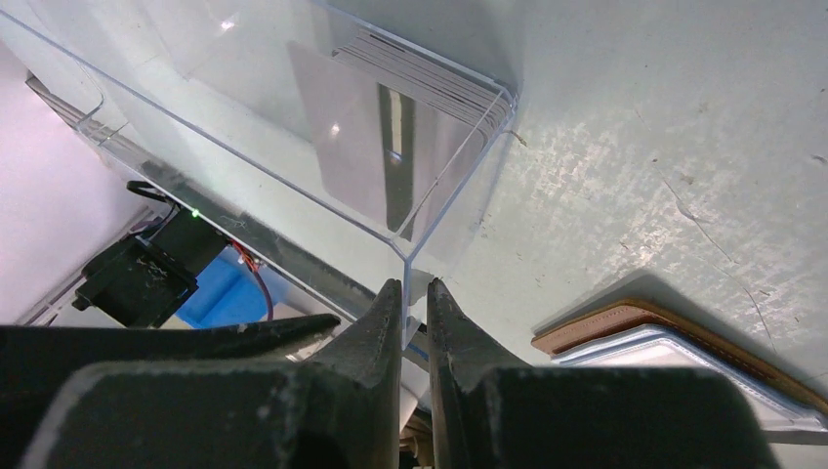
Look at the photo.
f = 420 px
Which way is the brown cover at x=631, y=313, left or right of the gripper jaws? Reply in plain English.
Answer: It's right for the brown cover at x=631, y=313.
